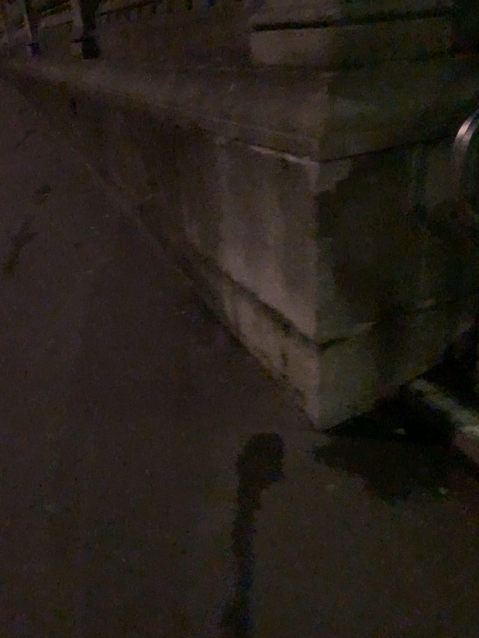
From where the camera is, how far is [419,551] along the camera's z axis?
4.53ft

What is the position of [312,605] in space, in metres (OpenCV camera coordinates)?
(0.18, 0.71, 1.28)

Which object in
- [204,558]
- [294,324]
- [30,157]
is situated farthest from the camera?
[30,157]

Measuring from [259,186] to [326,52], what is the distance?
1.46 feet

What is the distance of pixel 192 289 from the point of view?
2594mm

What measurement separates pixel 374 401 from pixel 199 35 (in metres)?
1.66

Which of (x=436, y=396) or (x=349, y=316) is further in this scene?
(x=436, y=396)

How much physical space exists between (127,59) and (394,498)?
2.70 metres

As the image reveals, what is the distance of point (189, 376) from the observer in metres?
2.07

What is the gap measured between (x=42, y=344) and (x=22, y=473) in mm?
737

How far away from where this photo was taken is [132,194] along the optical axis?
125 inches

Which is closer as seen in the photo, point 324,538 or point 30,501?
point 324,538

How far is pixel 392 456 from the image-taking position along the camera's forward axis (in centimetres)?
166

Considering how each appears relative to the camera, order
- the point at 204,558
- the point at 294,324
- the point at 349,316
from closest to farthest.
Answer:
the point at 204,558 → the point at 349,316 → the point at 294,324

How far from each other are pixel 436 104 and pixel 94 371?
154 cm

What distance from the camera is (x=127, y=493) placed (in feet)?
5.30

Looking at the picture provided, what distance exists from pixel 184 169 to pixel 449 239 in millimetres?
1142

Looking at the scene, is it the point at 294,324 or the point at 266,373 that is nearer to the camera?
the point at 294,324

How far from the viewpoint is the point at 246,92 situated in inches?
66.5

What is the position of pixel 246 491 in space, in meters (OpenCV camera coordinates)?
(0.03, 0.54, 1.59)

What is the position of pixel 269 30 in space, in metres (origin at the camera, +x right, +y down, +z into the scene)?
(0.09, -0.84, 1.57)

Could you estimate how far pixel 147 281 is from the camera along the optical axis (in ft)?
8.89

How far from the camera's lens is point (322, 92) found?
4.65 ft
